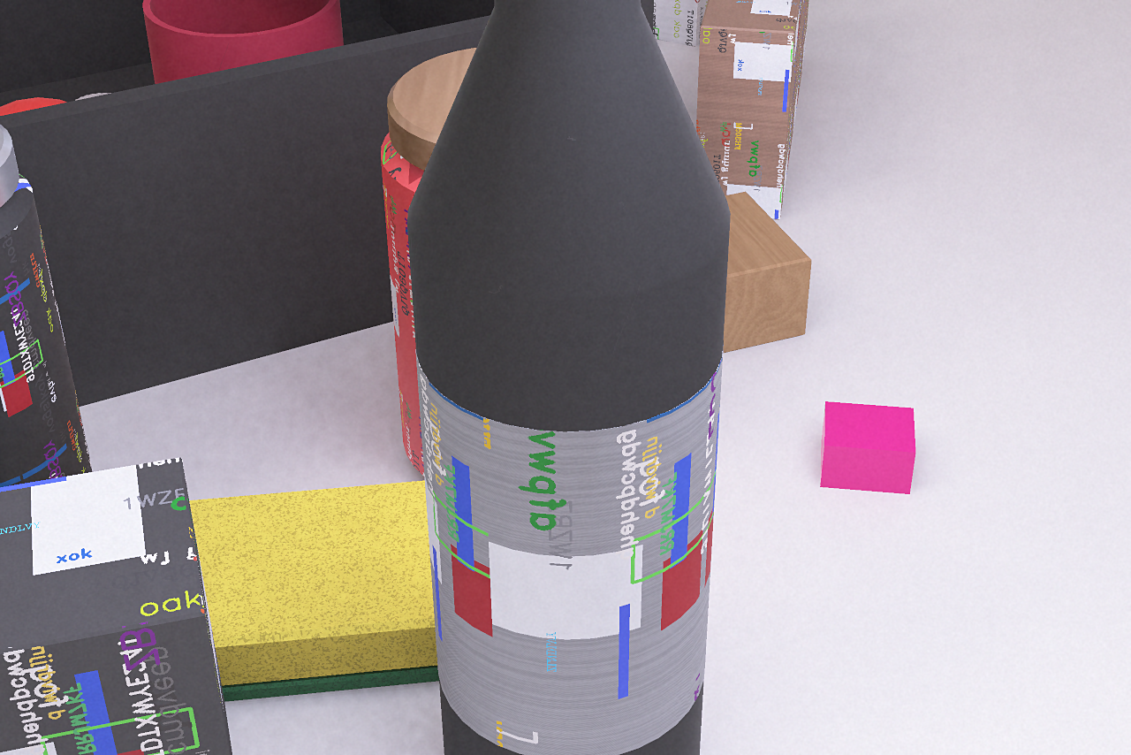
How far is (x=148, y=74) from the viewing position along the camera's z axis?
887 mm

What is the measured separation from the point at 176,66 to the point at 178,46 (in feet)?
0.034

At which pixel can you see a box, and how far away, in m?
(750, 93), 0.730 m

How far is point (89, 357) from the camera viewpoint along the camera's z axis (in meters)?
0.641

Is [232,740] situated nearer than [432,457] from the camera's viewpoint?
No

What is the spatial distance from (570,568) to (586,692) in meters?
0.043

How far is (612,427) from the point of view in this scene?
1.271 feet

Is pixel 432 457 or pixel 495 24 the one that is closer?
pixel 495 24

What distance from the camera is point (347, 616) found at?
51.6cm

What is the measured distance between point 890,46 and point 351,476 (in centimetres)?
45.1

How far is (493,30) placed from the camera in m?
0.364

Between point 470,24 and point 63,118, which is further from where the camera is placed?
point 470,24

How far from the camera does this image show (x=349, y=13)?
3.077 ft

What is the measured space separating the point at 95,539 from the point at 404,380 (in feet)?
0.568

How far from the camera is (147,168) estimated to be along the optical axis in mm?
611

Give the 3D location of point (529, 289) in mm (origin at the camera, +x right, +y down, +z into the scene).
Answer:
(-8, -19, 366)

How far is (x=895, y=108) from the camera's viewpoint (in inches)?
33.69

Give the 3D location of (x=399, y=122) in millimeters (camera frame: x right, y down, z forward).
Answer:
(-52, -80, 532)
